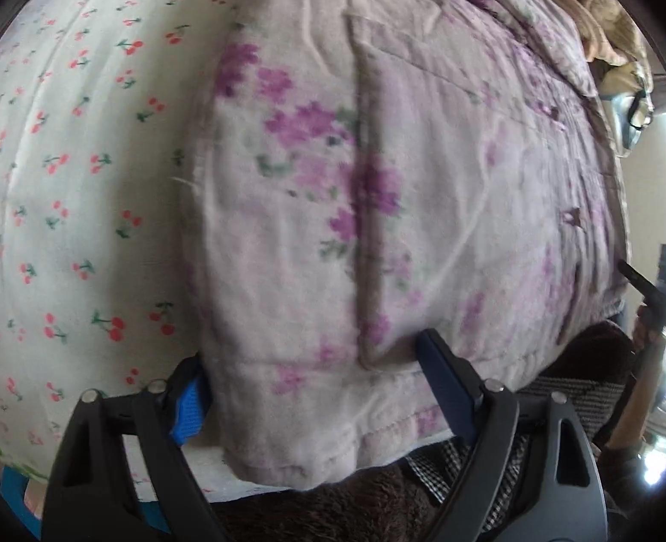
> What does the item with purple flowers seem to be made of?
It seems to be made of soft woven fabric, such as cotton.
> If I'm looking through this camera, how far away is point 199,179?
Roughly 63 mm.
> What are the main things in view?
Floral garment, cherry-print fabric, gripper jaws, dark fuzzy fabric, checked fabric
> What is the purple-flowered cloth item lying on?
The white fabric with red cherries
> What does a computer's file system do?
It organizes how files are stored, named and found on a storage device.
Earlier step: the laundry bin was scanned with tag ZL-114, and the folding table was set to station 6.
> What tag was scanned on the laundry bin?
The laundry bin's tag was ZL-114.
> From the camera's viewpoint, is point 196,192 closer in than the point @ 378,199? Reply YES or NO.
YES.
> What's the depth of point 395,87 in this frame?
I'd estimate 77 mm.
